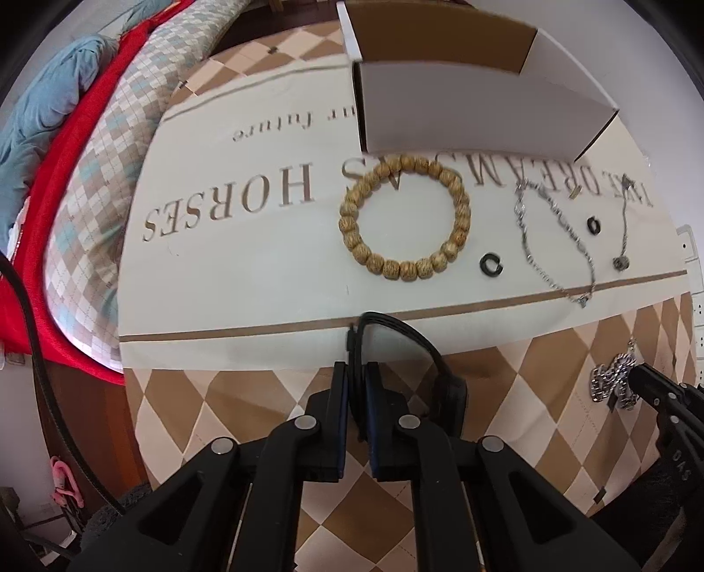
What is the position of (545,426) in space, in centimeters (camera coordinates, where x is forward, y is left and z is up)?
(11.9, -11.5, -7.7)

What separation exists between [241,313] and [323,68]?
0.735ft

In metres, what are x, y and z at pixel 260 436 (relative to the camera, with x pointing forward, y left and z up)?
(0.131, 0.052, -0.077)

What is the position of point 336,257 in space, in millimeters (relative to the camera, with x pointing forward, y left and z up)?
(145, 9, 22)

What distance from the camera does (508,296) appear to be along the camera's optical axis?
13.4cm

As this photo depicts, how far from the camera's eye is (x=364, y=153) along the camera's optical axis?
0.156 metres

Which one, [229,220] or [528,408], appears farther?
[229,220]

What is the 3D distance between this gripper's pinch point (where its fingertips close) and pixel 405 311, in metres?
0.039

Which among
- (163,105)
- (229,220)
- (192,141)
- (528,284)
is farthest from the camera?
(163,105)

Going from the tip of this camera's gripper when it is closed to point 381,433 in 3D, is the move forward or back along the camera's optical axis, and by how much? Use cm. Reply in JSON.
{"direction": "back", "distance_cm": 5.8}

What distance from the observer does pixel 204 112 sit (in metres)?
0.182

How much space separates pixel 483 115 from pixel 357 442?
196 millimetres

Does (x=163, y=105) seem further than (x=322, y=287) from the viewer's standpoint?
Yes

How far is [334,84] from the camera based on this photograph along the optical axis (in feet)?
0.567

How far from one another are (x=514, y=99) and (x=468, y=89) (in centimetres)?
3.1

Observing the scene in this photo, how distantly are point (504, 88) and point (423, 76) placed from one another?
4.7 centimetres

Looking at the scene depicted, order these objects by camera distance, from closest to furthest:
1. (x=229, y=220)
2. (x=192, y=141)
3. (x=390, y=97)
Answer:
(x=390, y=97) → (x=229, y=220) → (x=192, y=141)

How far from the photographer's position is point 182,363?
5.55 inches

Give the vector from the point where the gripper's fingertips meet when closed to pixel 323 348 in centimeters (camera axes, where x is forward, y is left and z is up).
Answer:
(0.6, 1.6, 0.9)

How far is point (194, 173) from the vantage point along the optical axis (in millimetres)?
167

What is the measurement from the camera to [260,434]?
5.15 inches

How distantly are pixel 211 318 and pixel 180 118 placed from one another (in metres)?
0.222

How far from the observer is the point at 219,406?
0.135 meters

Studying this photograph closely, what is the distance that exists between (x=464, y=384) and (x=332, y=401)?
0.068 metres

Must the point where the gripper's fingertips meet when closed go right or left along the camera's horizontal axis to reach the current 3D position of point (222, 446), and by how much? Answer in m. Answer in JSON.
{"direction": "left", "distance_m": 0.036}

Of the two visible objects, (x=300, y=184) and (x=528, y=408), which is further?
(x=300, y=184)

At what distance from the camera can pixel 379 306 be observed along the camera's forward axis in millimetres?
139
